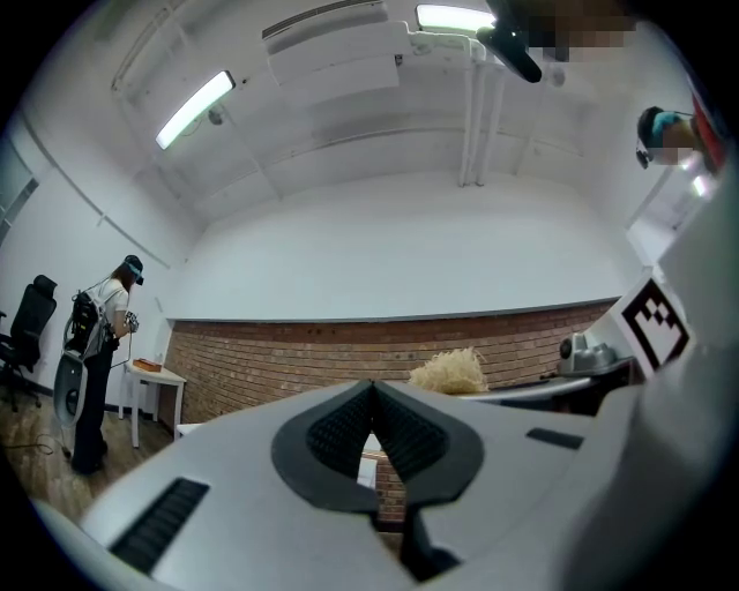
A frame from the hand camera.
Q1. Could you tell me how far apart pixel <344, 170> and pixel <299, 283> really are?
A1. About 1.5 m, straight-line.

Q2. What distance is pixel <246, 335> from the camera at?
A2. Pixel <246, 335> sits about 1.4 m away.

Q3. If you stretched a string from pixel <521, 271> straight to pixel <246, 335>, how long would it be?
A3. Somewhere around 2.3 m.

